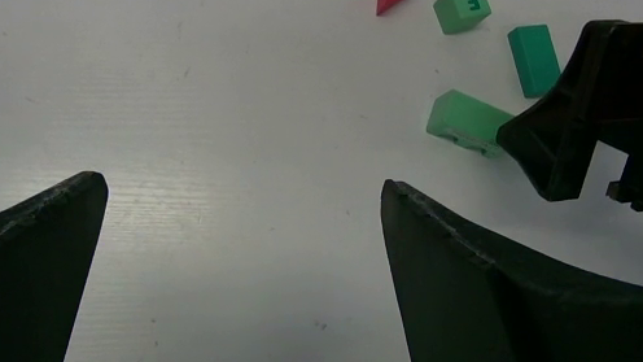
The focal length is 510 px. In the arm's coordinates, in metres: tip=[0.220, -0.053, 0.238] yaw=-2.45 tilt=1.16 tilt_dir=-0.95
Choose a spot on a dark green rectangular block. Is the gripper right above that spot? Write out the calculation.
Dark green rectangular block: at (533, 48)
Going straight down, the gripper lands at: (208, 237)
Offset right in the picture ≈ 0.264 m
Offset up in the picture ≈ 0.155 m
Picture right, in the arm's axes = (cos(yaw), sin(yaw)) = (cos(-2.45), sin(-2.45)) = (-0.770, -0.638)
Picture up, in the arm's axes = (-sin(yaw), cos(yaw)) = (0.638, -0.770)
Move = offset right * picture right + offset up * picture up = 0.264 * (-0.770, -0.638) + 0.155 * (0.638, -0.770) = (-0.104, -0.288) m
Target = tip + move = (0.220, -0.053) + (-0.104, -0.288) = (0.116, -0.341) m
Length of the move = sqrt((-0.104)^2 + (-0.288)^2) = 0.306 m
Lined up (within 0.02 m)? 0.306 >= 0.02, so no
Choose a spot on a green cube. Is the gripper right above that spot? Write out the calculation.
Green cube: at (460, 8)
Going straight down, the gripper lands at: (208, 237)
Offset right in the picture ≈ 0.193 m
Offset up in the picture ≈ 0.178 m
Picture right, in the arm's axes = (cos(yaw), sin(yaw)) = (cos(-2.45), sin(-2.45)) = (-0.770, -0.638)
Picture up, in the arm's axes = (-sin(yaw), cos(yaw)) = (0.638, -0.770)
Move = offset right * picture right + offset up * picture up = 0.193 * (-0.770, -0.638) + 0.178 * (0.638, -0.770) = (-0.035, -0.260) m
Target = tip + move = (0.220, -0.053) + (-0.035, -0.260) = (0.185, -0.313) m
Length of the move = sqrt((-0.035)^2 + (-0.260)^2) = 0.262 m
Lined up (within 0.02 m)? 0.262 >= 0.02, so no
